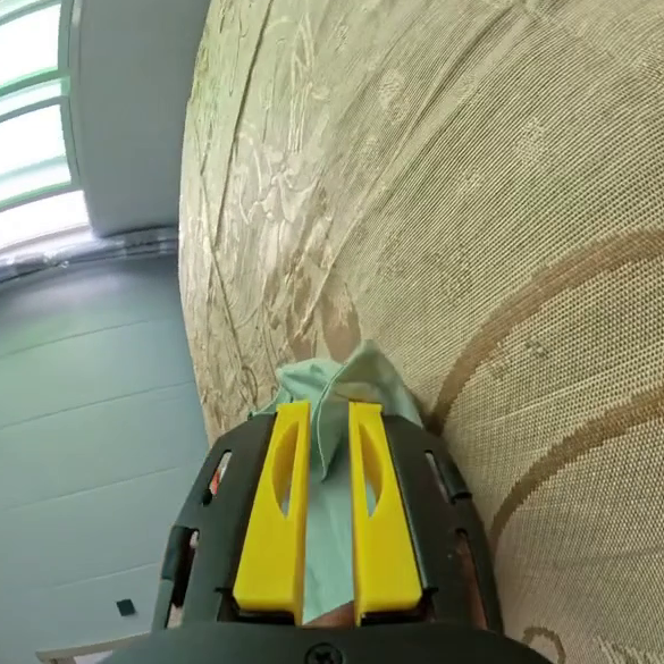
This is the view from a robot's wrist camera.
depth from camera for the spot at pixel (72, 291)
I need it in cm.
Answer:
225.0cm
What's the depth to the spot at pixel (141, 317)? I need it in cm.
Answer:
239.7cm
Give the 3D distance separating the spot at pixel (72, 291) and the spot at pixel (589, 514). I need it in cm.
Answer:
323.2cm
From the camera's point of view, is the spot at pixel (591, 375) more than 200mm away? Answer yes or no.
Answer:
No
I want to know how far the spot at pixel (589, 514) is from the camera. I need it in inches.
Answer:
4.4in
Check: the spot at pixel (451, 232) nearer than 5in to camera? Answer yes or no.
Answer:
No
